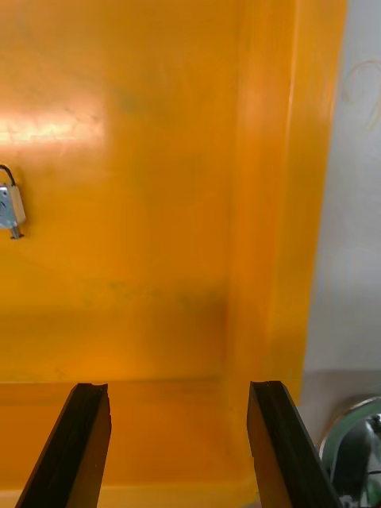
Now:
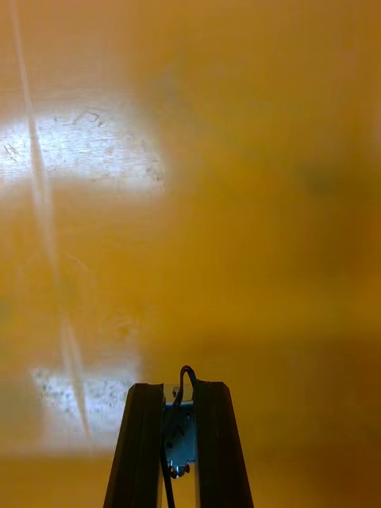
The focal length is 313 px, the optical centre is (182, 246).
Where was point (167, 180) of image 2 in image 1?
[23, 93]
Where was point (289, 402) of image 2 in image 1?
[122, 273]
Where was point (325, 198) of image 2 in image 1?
[136, 115]
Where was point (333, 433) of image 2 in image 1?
[157, 300]
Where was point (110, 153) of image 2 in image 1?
out of view
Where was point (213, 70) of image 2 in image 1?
[51, 12]
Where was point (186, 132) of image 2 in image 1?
[34, 58]
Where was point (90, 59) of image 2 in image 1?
out of view
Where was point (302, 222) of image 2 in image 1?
[121, 132]
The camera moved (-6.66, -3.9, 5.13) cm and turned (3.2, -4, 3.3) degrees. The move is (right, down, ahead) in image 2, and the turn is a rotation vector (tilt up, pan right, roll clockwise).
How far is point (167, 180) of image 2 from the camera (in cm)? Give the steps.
In image 1: (23, 93)
Lens distortion: small
With the camera's turn undone = (23, 93) rotated by (-3.2, 4, -3.3) degrees = (45, 127)
Disparity in x = 45 - 167 = -122 px
Pixels from centre = 45 - 182 = -137 px
Depth = (focal length * move right - pixels from centre * move ahead) / disparity = (313 * (-6.66) - (-137) * 5.13) / (-122) = (-2084.58 - (-702.81)) / (-122) = -1381.77 / (-122) = 11.3 cm
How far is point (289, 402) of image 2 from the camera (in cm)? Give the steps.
In image 1: (122, 273)
Lens distortion: small
With the camera's turn undone = (122, 273) rotated by (-3.2, 4, -3.3) degrees = (146, 293)
Disparity in x = 146 - 289 = -143 px
Pixels from centre = 146 - 182 = -36 px
Depth = (focal length * move right - pixels from centre * move ahead) / disparity = (313 * (-6.66) - (-36) * 5.13) / (-143) = (-2084.58 - (-184.68)) / (-143) = -1899.9 / (-143) = 13.3 cm
